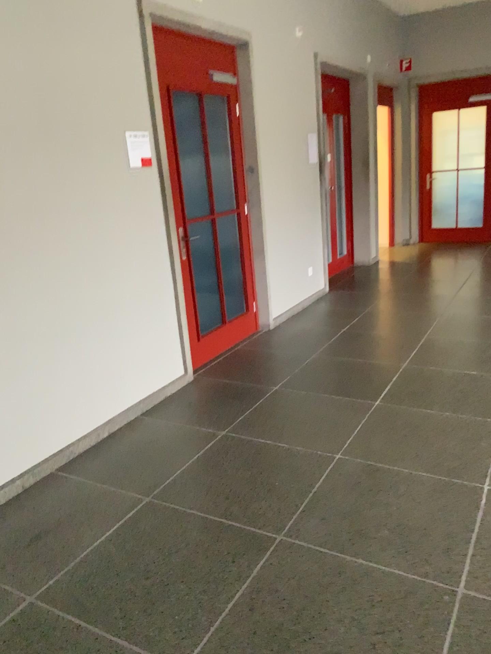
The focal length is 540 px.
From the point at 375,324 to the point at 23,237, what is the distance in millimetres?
3086

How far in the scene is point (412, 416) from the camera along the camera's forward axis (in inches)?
122

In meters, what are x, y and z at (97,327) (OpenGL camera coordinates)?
(-0.85, -0.04, -3.12)

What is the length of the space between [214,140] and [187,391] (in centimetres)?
195

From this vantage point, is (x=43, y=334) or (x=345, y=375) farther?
(x=345, y=375)

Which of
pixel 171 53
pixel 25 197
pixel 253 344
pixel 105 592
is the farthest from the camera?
pixel 253 344

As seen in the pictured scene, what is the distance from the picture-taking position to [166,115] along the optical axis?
3.59 m

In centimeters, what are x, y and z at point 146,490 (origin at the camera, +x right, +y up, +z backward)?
(-47, -81, -258)

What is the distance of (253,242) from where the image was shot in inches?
186

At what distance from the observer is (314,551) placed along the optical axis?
2.09m

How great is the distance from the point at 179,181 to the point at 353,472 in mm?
2252

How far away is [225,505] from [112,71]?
8.04 ft

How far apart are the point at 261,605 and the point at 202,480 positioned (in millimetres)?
852

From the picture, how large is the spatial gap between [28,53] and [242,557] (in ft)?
8.07

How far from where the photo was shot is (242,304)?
475cm

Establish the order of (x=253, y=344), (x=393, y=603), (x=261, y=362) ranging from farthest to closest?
(x=253, y=344) > (x=261, y=362) > (x=393, y=603)

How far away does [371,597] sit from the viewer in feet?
6.07

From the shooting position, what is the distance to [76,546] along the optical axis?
2227 millimetres

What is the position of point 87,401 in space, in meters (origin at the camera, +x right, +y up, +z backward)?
(-0.89, -0.46, -3.09)

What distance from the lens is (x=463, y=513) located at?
2230 mm

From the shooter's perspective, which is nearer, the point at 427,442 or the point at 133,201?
the point at 427,442

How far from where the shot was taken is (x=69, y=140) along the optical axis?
286 centimetres

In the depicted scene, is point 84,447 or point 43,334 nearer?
point 43,334
